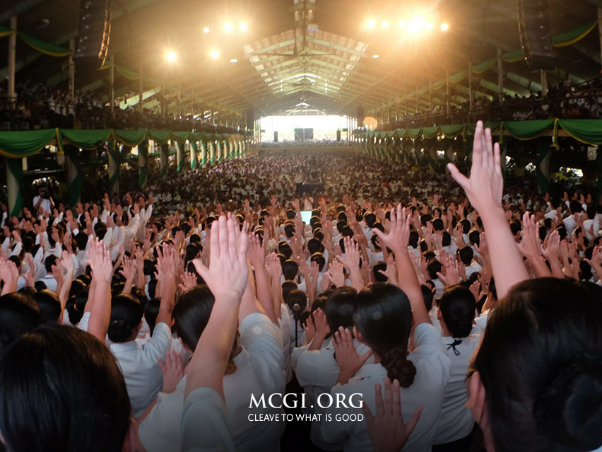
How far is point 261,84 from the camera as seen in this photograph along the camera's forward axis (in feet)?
123

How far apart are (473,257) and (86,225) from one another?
5.42 metres

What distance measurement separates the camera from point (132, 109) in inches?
773

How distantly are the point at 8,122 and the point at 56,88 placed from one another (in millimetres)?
6867

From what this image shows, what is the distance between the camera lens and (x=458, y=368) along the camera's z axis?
2.58m

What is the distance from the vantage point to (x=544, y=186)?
14.3m

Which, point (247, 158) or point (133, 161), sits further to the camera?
point (247, 158)

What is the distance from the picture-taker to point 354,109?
54.9 meters

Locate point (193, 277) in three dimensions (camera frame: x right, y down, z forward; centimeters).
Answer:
(-72, 35, 375)

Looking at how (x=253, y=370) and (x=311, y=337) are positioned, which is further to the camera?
(x=311, y=337)

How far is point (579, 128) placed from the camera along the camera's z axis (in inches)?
420

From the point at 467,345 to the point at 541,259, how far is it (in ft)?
1.73

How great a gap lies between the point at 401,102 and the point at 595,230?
31.1 meters

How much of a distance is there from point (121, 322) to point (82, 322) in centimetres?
58

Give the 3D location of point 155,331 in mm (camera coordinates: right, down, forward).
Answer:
(-750, 544, 2872)

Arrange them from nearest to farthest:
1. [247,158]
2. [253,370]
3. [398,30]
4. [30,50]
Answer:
[253,370] < [30,50] < [398,30] < [247,158]

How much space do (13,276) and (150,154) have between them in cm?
2472

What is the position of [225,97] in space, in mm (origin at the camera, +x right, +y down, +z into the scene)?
(-5126, -8764, 37829)

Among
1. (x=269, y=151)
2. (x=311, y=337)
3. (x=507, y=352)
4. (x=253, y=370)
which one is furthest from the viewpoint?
(x=269, y=151)

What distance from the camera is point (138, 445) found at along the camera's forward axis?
1.55 meters

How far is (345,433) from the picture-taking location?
2.14m

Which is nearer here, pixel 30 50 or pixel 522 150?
pixel 30 50

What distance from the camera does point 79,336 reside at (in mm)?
1186
